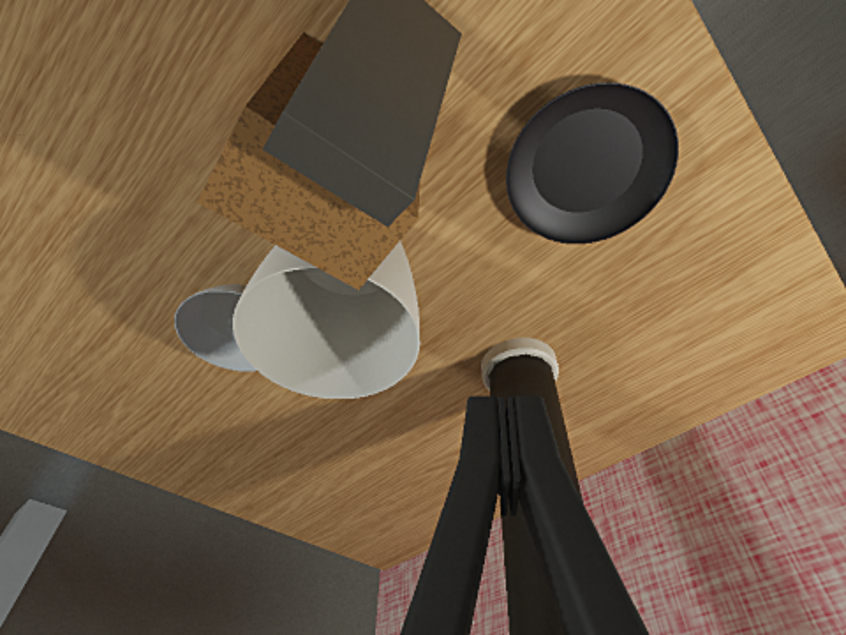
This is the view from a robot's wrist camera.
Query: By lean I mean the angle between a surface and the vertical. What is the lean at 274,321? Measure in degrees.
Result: 8 degrees
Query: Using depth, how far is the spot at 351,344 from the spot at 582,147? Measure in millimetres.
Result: 276 millimeters
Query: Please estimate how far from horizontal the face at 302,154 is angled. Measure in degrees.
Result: 16 degrees
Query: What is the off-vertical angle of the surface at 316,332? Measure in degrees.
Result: 10 degrees
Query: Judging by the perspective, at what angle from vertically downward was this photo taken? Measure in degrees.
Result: 42 degrees
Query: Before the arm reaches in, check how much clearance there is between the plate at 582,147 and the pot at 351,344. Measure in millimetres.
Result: 104 millimeters
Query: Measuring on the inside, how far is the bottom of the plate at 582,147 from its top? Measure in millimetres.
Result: 16 millimeters
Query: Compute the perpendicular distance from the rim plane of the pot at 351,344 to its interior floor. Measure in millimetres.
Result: 120 millimeters
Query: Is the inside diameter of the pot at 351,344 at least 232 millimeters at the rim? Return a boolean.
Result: False
